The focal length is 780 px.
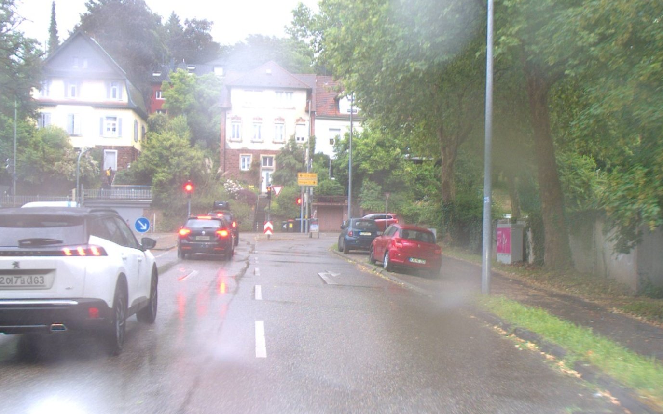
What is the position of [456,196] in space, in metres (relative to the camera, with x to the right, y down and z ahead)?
(6.46, -0.49, 39.98)

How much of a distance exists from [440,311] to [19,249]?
8135 mm

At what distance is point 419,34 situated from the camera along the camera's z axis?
67.4 ft

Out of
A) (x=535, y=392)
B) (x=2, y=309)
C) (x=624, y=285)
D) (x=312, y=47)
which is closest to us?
(x=535, y=392)

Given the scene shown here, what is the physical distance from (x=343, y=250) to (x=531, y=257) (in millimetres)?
8901

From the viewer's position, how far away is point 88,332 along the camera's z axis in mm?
7667

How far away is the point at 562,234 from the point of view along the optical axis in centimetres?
2449

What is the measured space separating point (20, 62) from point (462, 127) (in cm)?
2499

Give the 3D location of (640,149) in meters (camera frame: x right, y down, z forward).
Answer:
(6.90, -1.24, 17.02)

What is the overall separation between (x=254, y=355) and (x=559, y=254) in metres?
17.7

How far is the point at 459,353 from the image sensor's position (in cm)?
932

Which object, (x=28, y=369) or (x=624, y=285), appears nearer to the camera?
(x=28, y=369)

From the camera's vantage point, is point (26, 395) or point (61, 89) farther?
point (61, 89)

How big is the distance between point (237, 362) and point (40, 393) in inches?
74.0

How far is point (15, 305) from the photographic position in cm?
759

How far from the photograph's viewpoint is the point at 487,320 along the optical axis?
1260cm

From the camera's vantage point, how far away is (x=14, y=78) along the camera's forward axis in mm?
44688

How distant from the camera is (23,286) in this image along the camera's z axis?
762cm

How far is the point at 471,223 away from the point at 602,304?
1992cm

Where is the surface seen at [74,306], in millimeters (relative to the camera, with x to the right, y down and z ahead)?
(-2464, 918, 7679)

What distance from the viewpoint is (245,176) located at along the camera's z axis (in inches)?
3068

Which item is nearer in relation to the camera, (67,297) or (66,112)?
(67,297)

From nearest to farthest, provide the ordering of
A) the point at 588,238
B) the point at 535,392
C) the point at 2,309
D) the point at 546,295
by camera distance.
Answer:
the point at 535,392 → the point at 2,309 → the point at 546,295 → the point at 588,238
